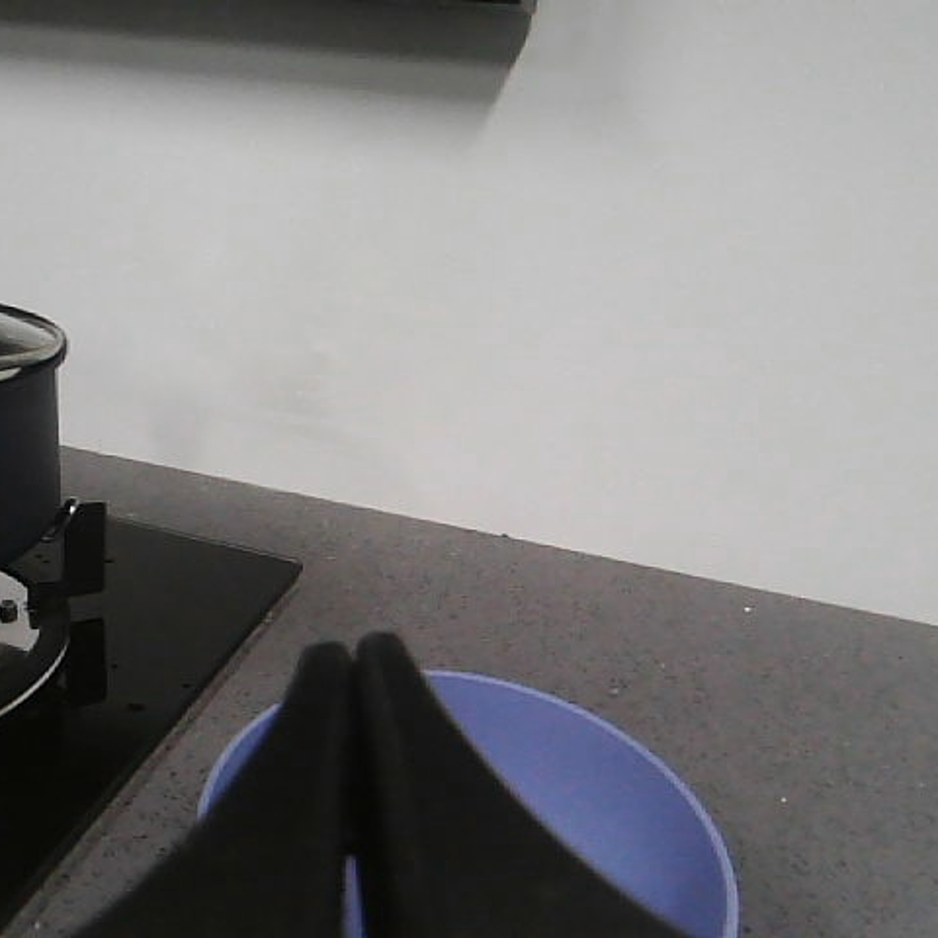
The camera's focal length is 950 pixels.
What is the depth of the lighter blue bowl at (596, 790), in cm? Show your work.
Physical span: about 11.3 cm
Opposite edges: (455, 672), (737, 904)
Span in pixels = sqrt((737 - 455)^2 + (904 - 672)^2) = 365 px
Distance from the camera = focal length * physical span / span in pixels = 950 * 11.3 / 365 = 29.4 cm
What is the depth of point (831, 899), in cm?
35.6
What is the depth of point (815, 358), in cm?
53.3
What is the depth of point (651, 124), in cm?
52.1
